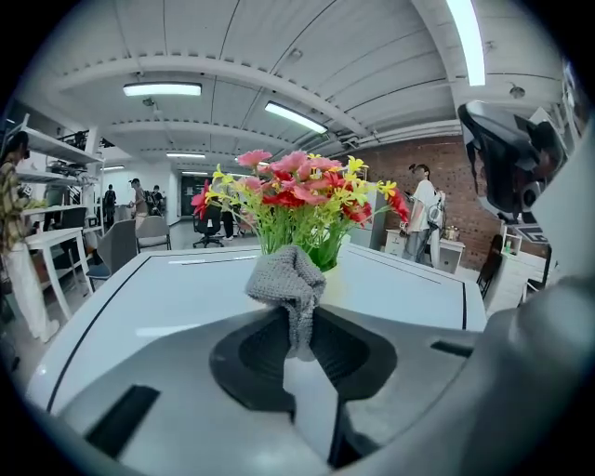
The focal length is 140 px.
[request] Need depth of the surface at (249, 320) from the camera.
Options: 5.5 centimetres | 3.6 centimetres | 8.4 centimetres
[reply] 8.4 centimetres
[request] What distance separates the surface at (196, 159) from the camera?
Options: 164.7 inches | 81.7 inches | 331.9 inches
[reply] 164.7 inches
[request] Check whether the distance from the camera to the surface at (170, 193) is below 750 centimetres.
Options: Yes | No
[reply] Yes
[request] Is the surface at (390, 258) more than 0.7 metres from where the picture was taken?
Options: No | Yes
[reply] No
